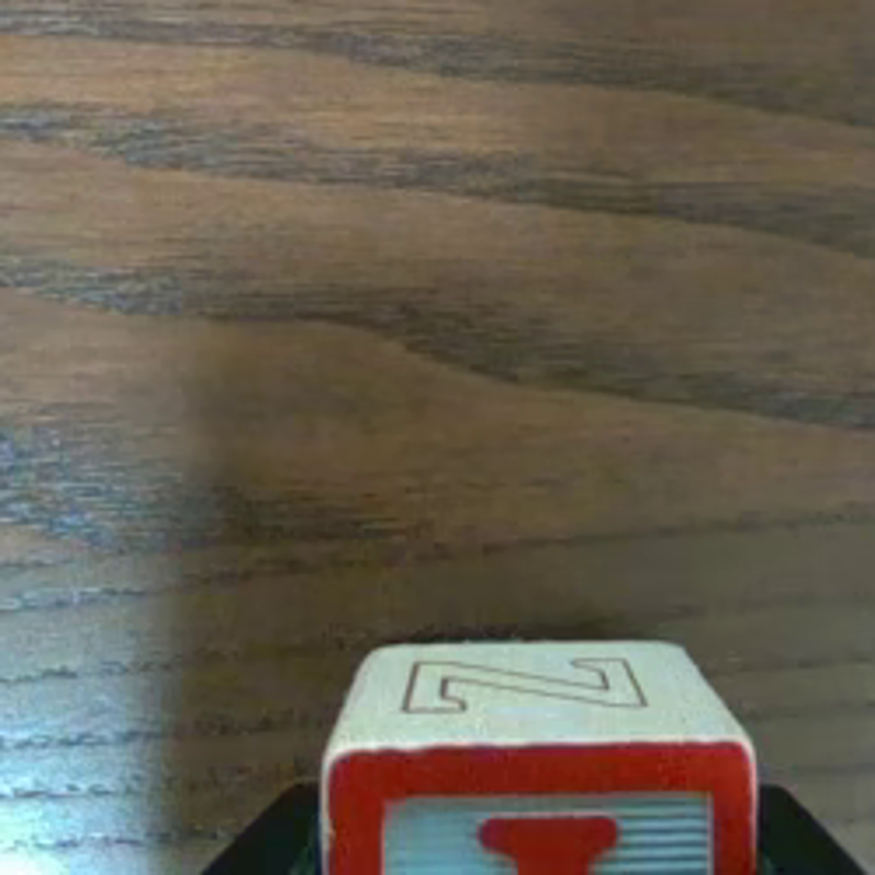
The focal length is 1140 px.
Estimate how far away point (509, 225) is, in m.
0.11
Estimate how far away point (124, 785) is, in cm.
10.6
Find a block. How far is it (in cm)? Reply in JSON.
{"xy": [537, 761], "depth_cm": 7.8}
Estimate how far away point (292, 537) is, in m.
0.11
